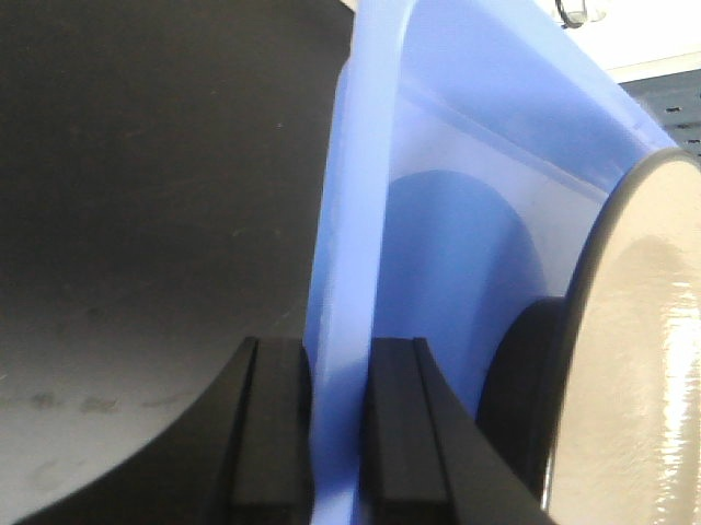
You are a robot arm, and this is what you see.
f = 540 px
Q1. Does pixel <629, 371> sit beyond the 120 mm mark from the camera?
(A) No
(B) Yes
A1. (B) Yes

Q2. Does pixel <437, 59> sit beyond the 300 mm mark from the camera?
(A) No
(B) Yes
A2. (A) No

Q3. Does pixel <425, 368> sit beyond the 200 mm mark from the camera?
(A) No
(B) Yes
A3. (A) No

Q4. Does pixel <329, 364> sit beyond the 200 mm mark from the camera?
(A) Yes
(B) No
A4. (B) No

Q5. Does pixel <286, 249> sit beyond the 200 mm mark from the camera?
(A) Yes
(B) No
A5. (A) Yes

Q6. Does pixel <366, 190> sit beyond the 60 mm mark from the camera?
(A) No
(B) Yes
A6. (B) Yes

